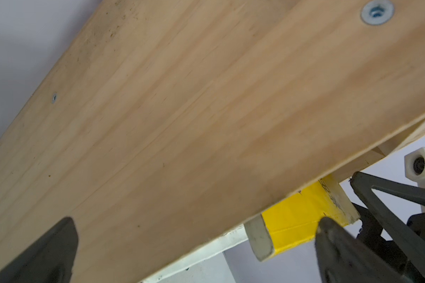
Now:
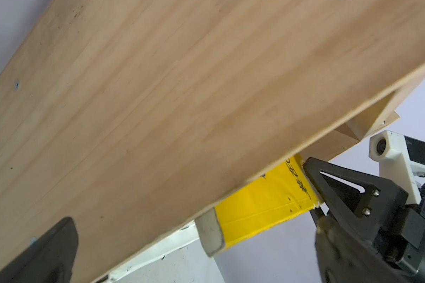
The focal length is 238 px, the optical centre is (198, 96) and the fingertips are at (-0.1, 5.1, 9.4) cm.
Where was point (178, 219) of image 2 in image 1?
[215, 231]
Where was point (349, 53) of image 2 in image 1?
[384, 79]
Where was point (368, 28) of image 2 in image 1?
[405, 56]
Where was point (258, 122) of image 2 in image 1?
[294, 141]
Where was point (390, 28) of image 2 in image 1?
out of view
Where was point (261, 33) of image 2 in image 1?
[295, 57]
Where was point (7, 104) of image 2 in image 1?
[45, 115]
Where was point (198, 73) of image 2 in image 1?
[233, 93]
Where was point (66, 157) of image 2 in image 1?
[103, 168]
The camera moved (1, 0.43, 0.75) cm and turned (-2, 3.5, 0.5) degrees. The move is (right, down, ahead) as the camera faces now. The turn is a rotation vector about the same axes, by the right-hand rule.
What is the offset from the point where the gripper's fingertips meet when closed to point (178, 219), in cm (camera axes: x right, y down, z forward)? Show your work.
Match in image 1: (215, 231)
Lens distortion: small
Without the rotation = (215, 231) rotated by (2, -3.5, -0.5) degrees = (201, 220)
Parallax in x = 201 − 178 = 23 px
Pixels from centre = 201 − 198 = 3 px
Depth = (focal length × move right − pixels from centre × move ahead) ÷ parallax = (238 × 1 − 3 × 0.75) ÷ 23 = (238 − 2.25) ÷ 23 = 235.75 ÷ 23 = 10.2 cm
Right of the camera ≈ -0.9 cm
Down from the camera ≈ 5.0 cm
Offset = (right, down, depth) − fingertips = (-0.9, 5.0, 10.2) − (-0.1, 5.1, 9.4) = (-0.8, -0.1, 0.8) cm
Is that point where the fingertips would close? maybe
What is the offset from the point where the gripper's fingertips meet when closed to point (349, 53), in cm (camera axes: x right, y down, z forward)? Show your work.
Match in image 1: (384, 79)
Lens distortion: small, but non-square pixels can throw off triangulation
Depth ≈ 8.0 cm
Right of the camera ≈ 5.1 cm
Down from the camera ≈ -1.3 cm
Offset = (right, down, depth) − fingertips = (5.1, -1.3, 8.0) − (-0.1, 5.1, 9.4) = (5.2, -6.4, -1.4) cm
Is that point where the fingertips would close? no
